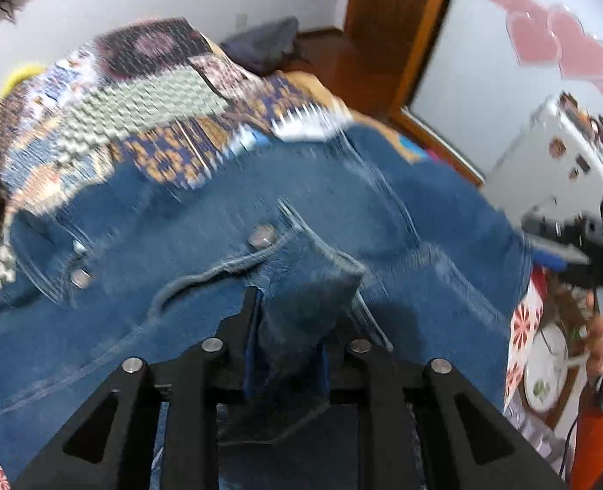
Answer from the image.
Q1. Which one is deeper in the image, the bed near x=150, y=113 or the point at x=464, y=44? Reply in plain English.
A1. The farther one is the point at x=464, y=44.

